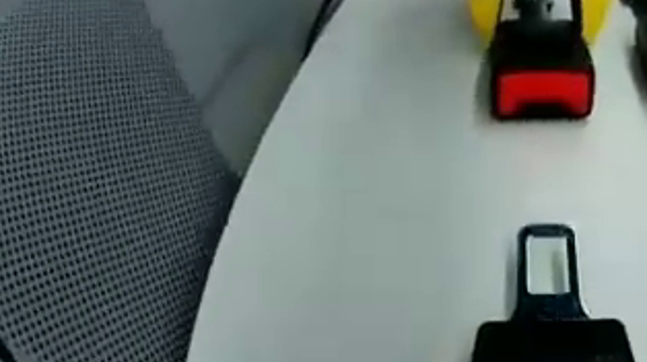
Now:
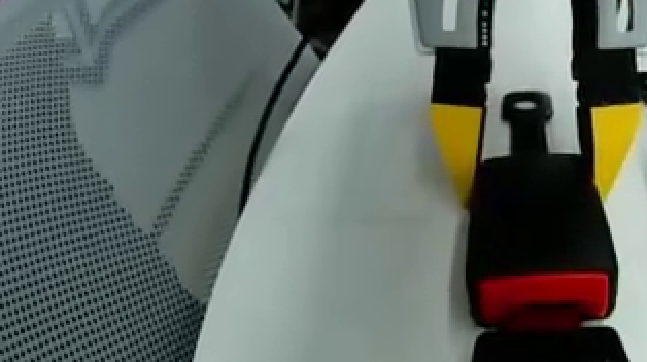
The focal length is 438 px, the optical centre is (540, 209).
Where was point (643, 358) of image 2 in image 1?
[612, 150]
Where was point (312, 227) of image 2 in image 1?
[361, 73]
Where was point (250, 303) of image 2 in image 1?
[307, 122]
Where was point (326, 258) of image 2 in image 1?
[373, 90]
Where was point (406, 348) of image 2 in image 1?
[435, 138]
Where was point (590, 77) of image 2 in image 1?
out of view
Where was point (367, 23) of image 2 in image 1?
out of view
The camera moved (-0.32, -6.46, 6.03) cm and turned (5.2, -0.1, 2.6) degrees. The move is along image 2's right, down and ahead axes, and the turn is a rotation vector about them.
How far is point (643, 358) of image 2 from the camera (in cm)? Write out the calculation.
In image 1: (612, 150)
Lens distortion: too large to triangulate
Estimated depth ≈ 14.8 cm
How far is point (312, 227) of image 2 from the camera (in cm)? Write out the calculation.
In image 1: (361, 73)
Lens distortion: too large to triangulate
Estimated depth ≈ 19.0 cm
